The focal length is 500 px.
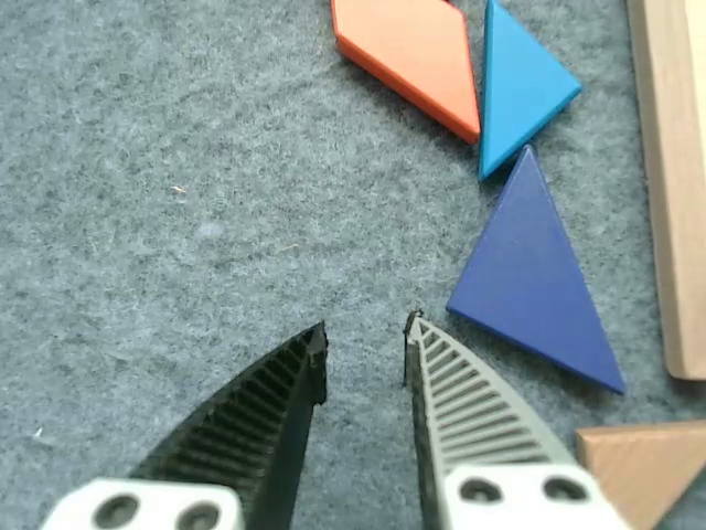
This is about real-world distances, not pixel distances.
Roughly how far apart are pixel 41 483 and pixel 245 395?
0.092 meters

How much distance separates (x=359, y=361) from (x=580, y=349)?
2.22 inches

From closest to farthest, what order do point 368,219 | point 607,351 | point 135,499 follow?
1. point 135,499
2. point 607,351
3. point 368,219

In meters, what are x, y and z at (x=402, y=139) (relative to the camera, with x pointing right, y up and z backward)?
(0.014, 0.036, -0.142)

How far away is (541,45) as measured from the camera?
0.129 m

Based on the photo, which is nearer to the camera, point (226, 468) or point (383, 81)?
point (226, 468)

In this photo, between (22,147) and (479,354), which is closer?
(479,354)

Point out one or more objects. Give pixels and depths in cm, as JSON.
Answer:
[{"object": "dark blue triangle", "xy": [531, 276], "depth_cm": 12.4}]

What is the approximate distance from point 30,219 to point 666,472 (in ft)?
0.616

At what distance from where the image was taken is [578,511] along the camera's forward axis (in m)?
0.070

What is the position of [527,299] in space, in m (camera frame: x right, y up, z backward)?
(0.043, -0.009, -0.123)

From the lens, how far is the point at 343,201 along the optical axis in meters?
0.143

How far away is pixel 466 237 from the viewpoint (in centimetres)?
13.7

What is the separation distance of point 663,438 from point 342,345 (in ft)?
0.265

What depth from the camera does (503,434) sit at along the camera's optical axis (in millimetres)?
87

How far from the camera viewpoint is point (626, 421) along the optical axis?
0.128 m

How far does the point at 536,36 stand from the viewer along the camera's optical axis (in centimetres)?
14.0

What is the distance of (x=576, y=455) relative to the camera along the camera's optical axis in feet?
0.418
